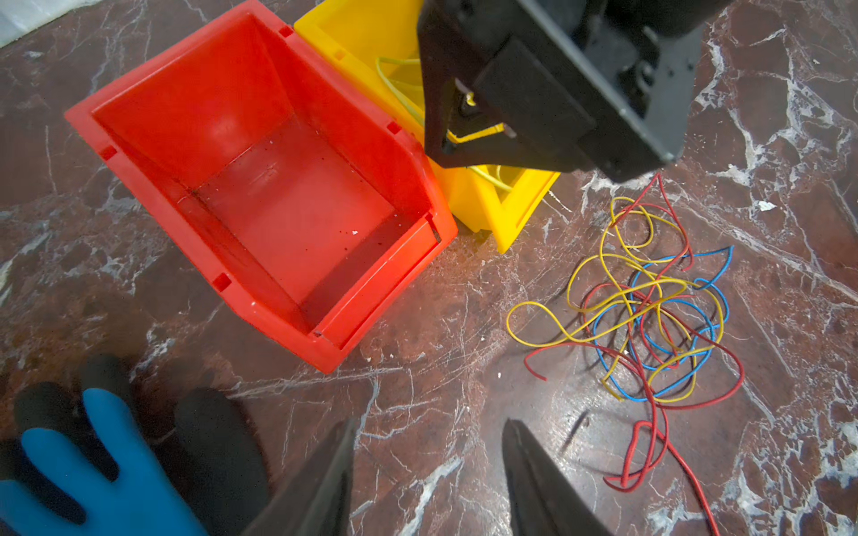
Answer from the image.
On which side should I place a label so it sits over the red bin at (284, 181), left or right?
Left.
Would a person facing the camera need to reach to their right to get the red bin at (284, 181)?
Yes.
